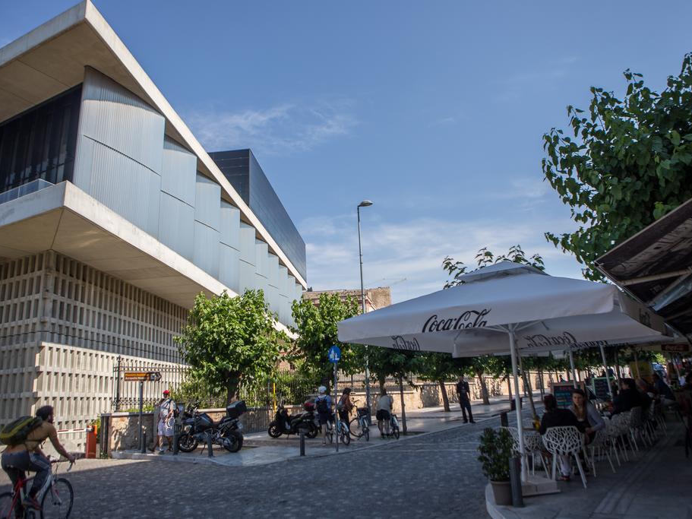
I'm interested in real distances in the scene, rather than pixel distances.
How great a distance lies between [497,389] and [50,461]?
5029 cm

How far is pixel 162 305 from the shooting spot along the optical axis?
26581 millimetres

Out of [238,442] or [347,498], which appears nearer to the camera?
[347,498]

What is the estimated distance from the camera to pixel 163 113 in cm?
2385

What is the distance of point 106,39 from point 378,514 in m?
19.6

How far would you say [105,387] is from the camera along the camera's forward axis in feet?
65.6

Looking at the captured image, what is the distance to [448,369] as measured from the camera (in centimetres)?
2052

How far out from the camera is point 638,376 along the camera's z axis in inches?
919

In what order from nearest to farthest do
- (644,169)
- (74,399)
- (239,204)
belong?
(644,169) < (74,399) < (239,204)

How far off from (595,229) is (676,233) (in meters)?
3.17

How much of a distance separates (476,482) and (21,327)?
16.9 metres

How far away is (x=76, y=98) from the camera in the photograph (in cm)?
2058

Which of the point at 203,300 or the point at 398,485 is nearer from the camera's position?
the point at 398,485

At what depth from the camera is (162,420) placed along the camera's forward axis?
1513 cm

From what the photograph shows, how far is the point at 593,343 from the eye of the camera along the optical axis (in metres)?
8.82

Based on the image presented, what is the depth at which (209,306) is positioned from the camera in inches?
804

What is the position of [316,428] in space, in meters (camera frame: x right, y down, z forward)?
(-1.05, 6.00, 18.06)

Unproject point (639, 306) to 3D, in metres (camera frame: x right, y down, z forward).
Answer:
(3.44, 0.55, 5.91)

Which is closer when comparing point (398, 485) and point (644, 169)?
point (644, 169)

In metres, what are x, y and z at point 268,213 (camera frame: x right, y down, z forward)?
(-10.06, -6.02, 66.04)

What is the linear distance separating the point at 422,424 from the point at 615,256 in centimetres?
1881

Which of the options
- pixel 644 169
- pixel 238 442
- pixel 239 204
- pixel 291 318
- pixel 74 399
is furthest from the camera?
pixel 291 318

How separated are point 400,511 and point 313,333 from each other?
14.7m
